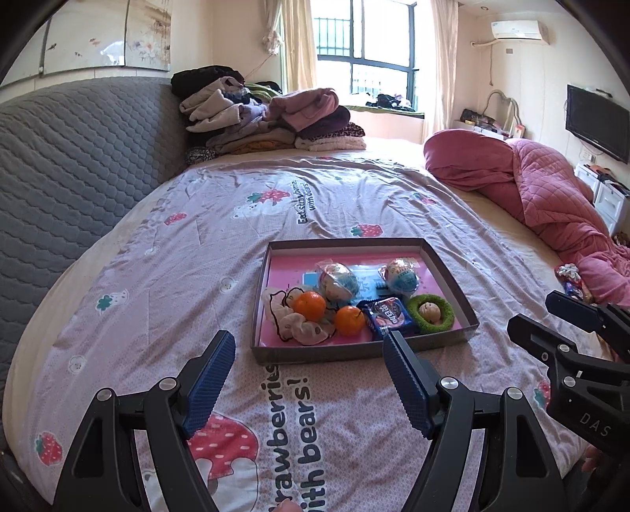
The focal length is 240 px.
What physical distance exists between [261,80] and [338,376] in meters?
2.839

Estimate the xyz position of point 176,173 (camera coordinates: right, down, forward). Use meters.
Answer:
(-0.675, -0.483, 1.016)

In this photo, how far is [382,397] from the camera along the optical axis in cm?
23.4

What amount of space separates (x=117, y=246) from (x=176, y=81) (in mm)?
1142

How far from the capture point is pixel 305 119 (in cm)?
104.2

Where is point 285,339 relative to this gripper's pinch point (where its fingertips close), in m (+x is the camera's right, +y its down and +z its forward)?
(-0.031, 0.050, 0.157)

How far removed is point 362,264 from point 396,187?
0.408 metres

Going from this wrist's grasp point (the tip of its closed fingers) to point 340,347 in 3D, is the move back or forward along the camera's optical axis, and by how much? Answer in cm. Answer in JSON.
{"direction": "forward", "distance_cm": 13.3}

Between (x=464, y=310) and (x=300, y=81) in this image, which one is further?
(x=300, y=81)

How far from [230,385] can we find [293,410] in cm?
7.9

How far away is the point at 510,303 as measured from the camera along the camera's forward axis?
0.325m

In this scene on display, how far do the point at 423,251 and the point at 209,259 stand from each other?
1.348 feet

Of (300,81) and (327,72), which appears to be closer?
(300,81)

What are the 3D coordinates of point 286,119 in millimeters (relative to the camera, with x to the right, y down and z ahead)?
(-125, -771, 1065)

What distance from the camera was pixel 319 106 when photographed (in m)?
1.024

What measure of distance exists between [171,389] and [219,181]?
0.810 metres

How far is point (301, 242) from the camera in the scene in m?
0.440

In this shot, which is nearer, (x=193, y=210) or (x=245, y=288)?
(x=245, y=288)

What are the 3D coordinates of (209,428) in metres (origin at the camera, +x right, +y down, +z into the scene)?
(-0.107, 0.167, 0.201)

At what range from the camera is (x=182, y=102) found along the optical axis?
99.0cm

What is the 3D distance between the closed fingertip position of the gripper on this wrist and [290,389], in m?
0.157

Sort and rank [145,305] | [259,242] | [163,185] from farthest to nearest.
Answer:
[163,185] → [259,242] → [145,305]

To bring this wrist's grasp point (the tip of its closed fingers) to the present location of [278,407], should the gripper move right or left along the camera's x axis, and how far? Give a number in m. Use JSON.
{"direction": "left", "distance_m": 0.035}

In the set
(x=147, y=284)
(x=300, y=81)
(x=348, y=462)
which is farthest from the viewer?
(x=300, y=81)

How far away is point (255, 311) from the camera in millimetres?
309

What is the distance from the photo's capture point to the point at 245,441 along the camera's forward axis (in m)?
0.196

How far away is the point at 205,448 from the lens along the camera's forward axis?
7.15 inches
